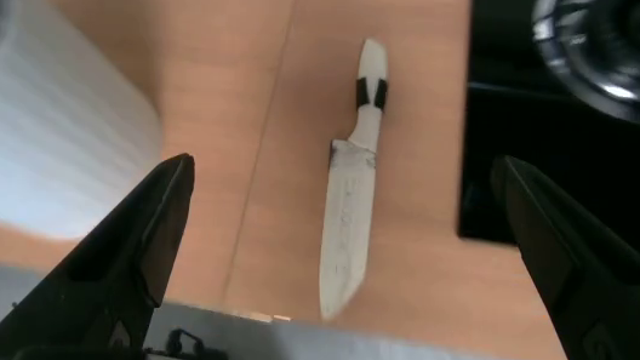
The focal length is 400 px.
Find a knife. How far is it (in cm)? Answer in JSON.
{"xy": [354, 152], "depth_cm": 37.7}
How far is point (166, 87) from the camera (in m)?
0.426
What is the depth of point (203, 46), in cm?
44.5
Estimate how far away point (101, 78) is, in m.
0.304
